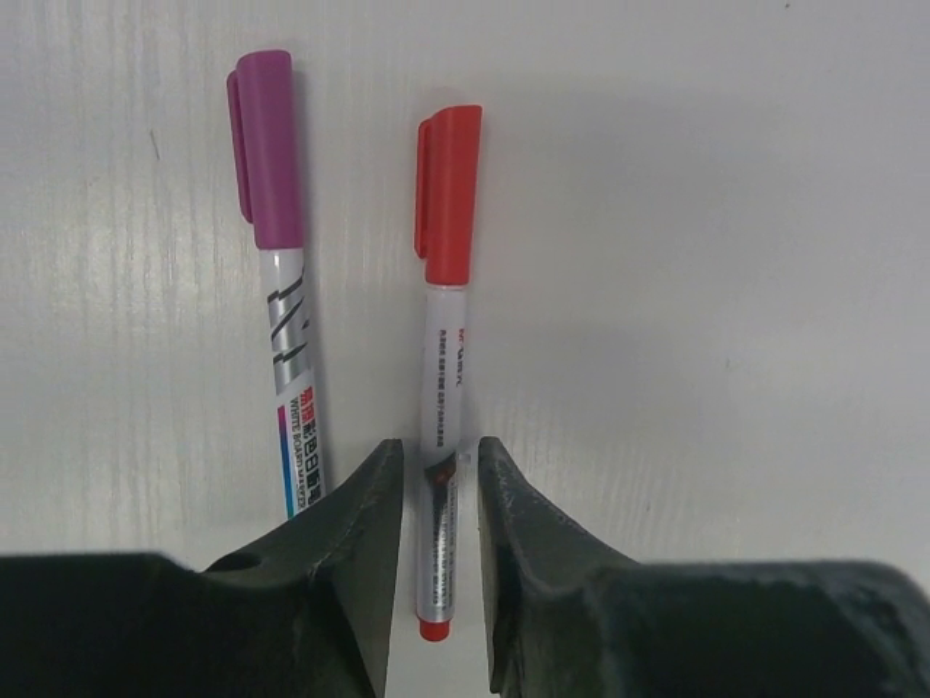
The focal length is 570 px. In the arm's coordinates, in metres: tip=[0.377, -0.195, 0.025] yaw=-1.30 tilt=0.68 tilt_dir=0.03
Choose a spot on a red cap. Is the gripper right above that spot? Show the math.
Red cap: at (446, 146)
Going straight down, the gripper lands at: (441, 449)
Error right in the picture: about 0.001 m
Error up in the picture: about 0.074 m
Picture right, in the arm's axes = (cos(yaw), sin(yaw)) = (cos(-1.30), sin(-1.30)) = (0.267, -0.964)
Picture up, in the arm's axes = (-sin(yaw), cos(yaw)) = (0.964, 0.267)
Move = error right * picture right + error up * picture up = 0.001 * (0.267, -0.964) + 0.074 * (0.964, 0.267) = (0.072, 0.019) m
Target = tip + move = (0.377, -0.195) + (0.072, 0.019) = (0.449, -0.176) m
Length of the move = sqrt(0.072^2 + 0.019^2) = 0.074 m
Lined up (within 0.02 m)? 0.074 >= 0.02, so no
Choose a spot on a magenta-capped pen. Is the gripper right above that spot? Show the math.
Magenta-capped pen: at (259, 86)
Going straight down, the gripper lands at: (441, 449)
Error right in the picture: about -0.040 m
Error up in the picture: about 0.086 m
Picture right, in the arm's axes = (cos(yaw), sin(yaw)) = (cos(-1.30), sin(-1.30)) = (0.267, -0.964)
Picture up, in the arm's axes = (-sin(yaw), cos(yaw)) = (0.964, 0.267)
Move = error right * picture right + error up * picture up = -0.040 * (0.267, -0.964) + 0.086 * (0.964, 0.267) = (0.072, 0.062) m
Target = tip + move = (0.377, -0.195) + (0.072, 0.062) = (0.449, -0.133) m
Length of the move = sqrt(0.072^2 + 0.062^2) = 0.095 m
Lined up (within 0.02 m)? 0.095 >= 0.02, so no
